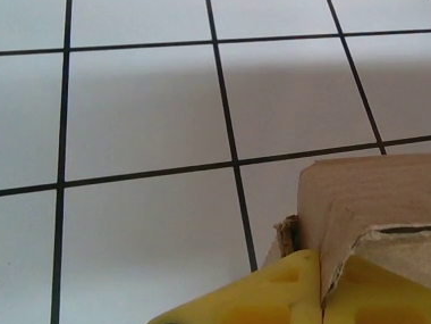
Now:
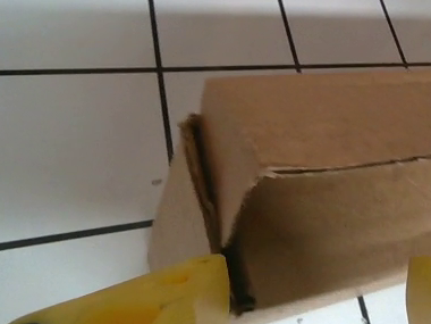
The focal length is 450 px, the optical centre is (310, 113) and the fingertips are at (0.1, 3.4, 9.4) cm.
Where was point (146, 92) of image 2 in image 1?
[223, 189]
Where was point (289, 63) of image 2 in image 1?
[371, 138]
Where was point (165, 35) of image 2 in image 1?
[238, 123]
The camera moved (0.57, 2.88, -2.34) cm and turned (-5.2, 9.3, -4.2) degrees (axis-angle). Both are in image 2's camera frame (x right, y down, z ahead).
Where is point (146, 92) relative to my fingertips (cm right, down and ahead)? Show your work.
Same point in image 1: (223, 189)
Lens distortion: small
Corrected for the turn = (223, 189) rotated by (5.2, -9.3, 4.2) degrees = (141, 141)
Parallax in y = 141 - 92 = 49 px
Pixels from centre = 141 - 113 = 28 px
Depth = (focal length · move down - pixels from centre · move ahead) / parallax = (450 · 2.88 - 28 · (-2.34)) / 49 = (1296 - (-65.52)) / 49 = 1361.52 / 49 = 27.8 cm
Right of the camera = (x - centre x) · depth / focal length = (146 - 310) · 27.8 / 450 = -10.1 cm
Down from the camera = (y - centre y) · depth / focal length = (92 - 113) · 27.8 / 450 = -1.3 cm
Offset = (right, down, depth) - fingertips = (-10.1, -1.3, 27.8) - (0.1, 3.4, 9.4) = (-10.2, -4.7, 18.4) cm
If I closed now, would that point be between the fingertips? no
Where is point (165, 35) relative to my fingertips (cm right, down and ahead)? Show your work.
Same point in image 1: (238, 123)
Lens distortion: small
Corrected for the turn = (238, 123) rotated by (5.2, -9.3, 4.2) degrees = (161, 73)
Parallax in y = 73 - 35 = 38 px
Pixels from centre = 73 - 113 = -40 px
Depth = (focal length · move down - pixels from centre · move ahead) / parallax = (450 · 2.88 - (-40) · (-2.34)) / 38 = (1296 - 93.6) / 38 = 1202.4 / 38 = 31.6 cm
Right of the camera ≈ -10.3 cm
Down from the camera ≈ -5.5 cm
Offset = (right, down, depth) - fingertips = (-10.3, -5.5, 31.6) - (0.1, 3.4, 9.4) = (-10.4, -8.9, 22.2) cm
If I closed now, would that point be between the fingertips? no
